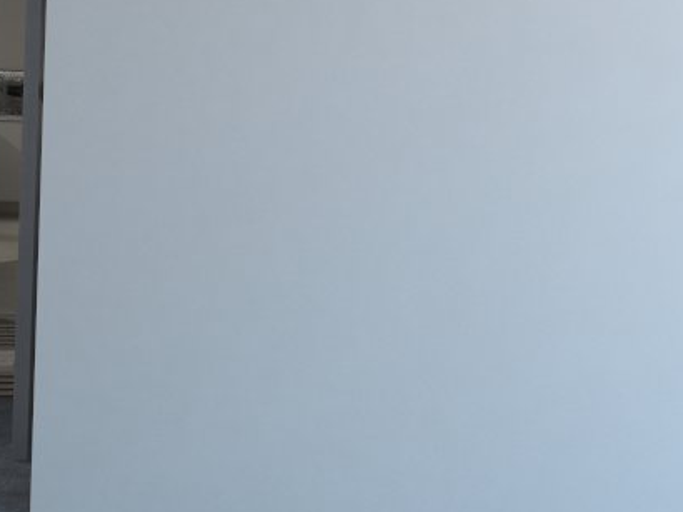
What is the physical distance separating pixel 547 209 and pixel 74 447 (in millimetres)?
1168

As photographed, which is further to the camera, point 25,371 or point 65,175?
point 25,371

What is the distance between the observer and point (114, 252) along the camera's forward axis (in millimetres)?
3239

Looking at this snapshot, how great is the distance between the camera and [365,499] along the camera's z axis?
329cm

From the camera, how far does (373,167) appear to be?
3235mm

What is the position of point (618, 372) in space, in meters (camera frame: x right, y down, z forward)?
(0.62, 0.26, 3.28)

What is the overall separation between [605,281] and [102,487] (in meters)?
1.20

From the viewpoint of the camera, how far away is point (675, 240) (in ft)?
10.7

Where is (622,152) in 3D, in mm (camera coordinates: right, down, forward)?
(624, -230, 3244)

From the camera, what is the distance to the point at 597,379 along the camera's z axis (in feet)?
10.8

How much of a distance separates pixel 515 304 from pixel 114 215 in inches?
35.7

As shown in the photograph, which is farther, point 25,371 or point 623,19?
point 25,371

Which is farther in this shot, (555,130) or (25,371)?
(25,371)

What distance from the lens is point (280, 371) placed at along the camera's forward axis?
10.7 ft

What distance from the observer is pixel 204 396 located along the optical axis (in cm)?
327

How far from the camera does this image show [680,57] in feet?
10.6

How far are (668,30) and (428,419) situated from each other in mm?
1013

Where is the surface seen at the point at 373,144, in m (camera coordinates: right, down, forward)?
(0.07, -0.25, 3.23)

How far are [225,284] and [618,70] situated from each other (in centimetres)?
99

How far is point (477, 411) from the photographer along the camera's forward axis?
3.28 meters

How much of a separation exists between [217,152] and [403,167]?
0.41 m
